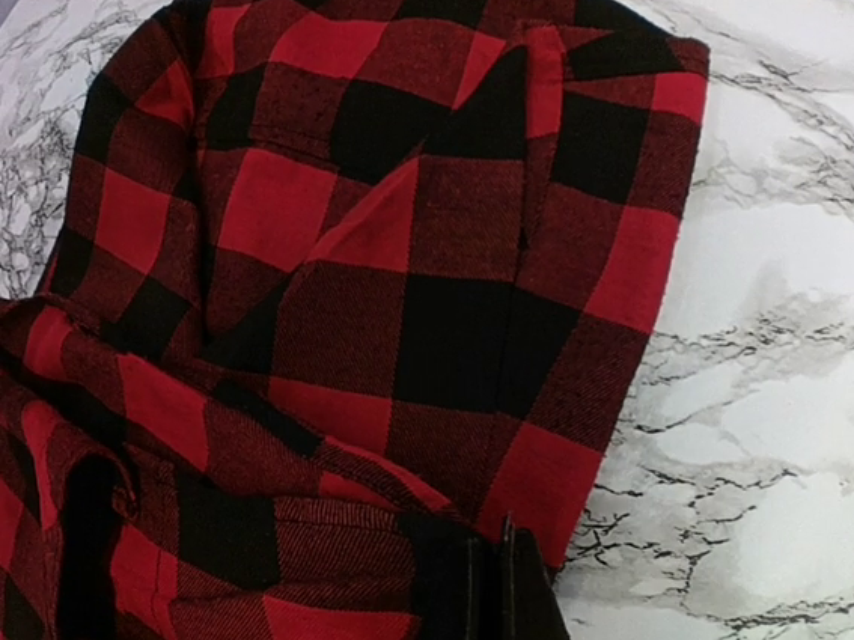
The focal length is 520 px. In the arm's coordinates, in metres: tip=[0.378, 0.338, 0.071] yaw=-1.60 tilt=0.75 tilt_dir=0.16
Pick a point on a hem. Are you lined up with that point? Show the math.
Hem: at (527, 499)
Spot straight below the gripper: (508, 520)
Offset right in the image ≈ 0.007 m
Offset up in the image ≈ 0.008 m
Image right, in the arm's axes = (cos(yaw), sin(yaw)) = (cos(-1.60), sin(-1.60)) = (-0.029, -1.000)
Image up, in the arm's axes = (-sin(yaw), cos(yaw)) = (1.000, -0.029)
Move = offset right × image right + offset up × image up = 0.007 × (-0.029, -1.000) + 0.008 × (1.000, -0.029) = (0.008, -0.007) m
New position = tip + move = (0.378, 0.338) + (0.008, -0.007) = (0.386, 0.331) m
Length of the move = √(0.008² + (-0.007)²) = 0.011 m
Lined up (within 0.02 m)? 0.011 < 0.02, so yes
